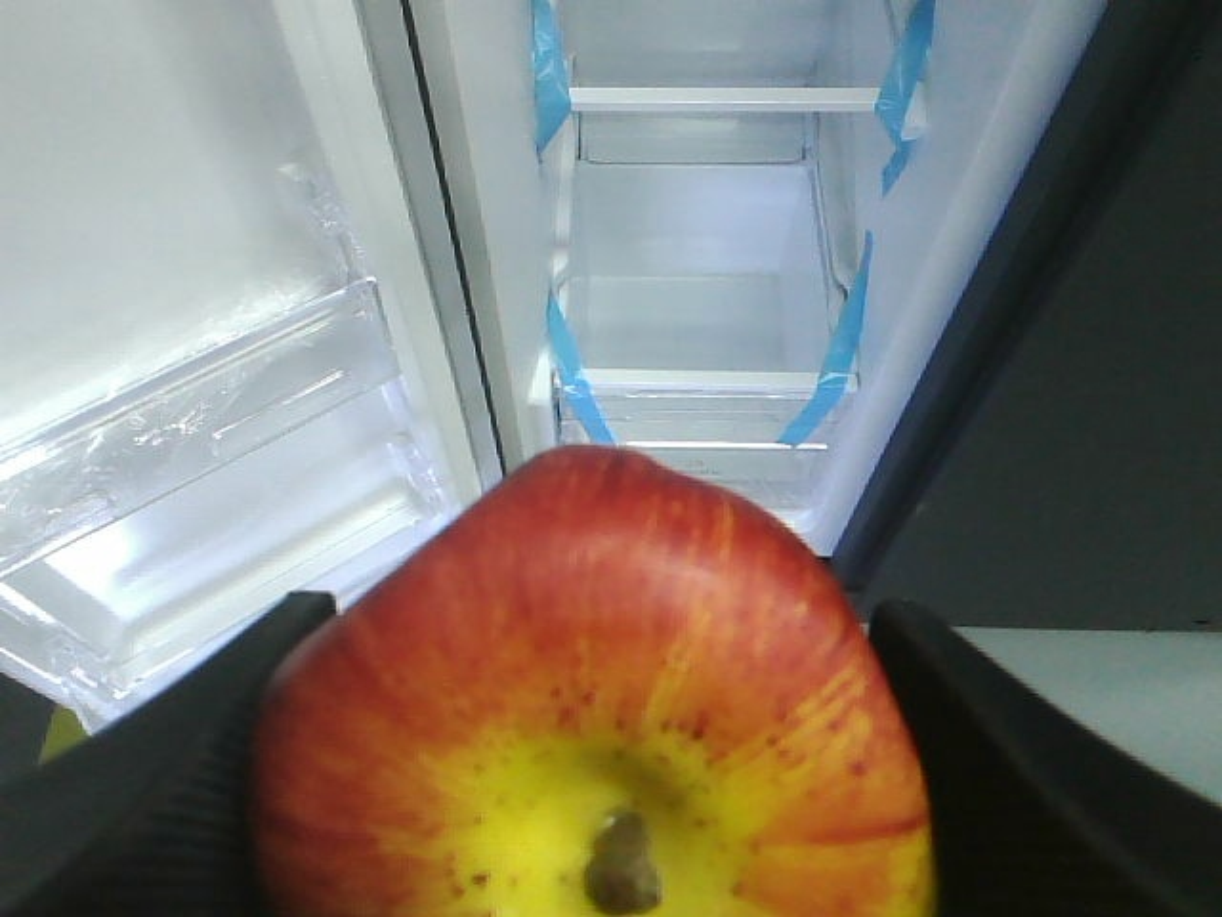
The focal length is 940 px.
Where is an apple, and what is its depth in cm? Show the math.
Position in the image: (613, 702)
Endpoints: (273, 682), (884, 682)
Size in pixels = 884 − 273 = 611 px
Real size ≈ 5.9 cm
Distance = focal length × real size / size in pixels = 940 × 5.9 / 611 = 9.1 cm
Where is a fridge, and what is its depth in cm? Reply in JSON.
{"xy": [346, 256], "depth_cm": 48.0}
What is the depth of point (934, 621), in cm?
10.9
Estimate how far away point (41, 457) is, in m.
0.422
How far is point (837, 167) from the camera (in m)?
0.992
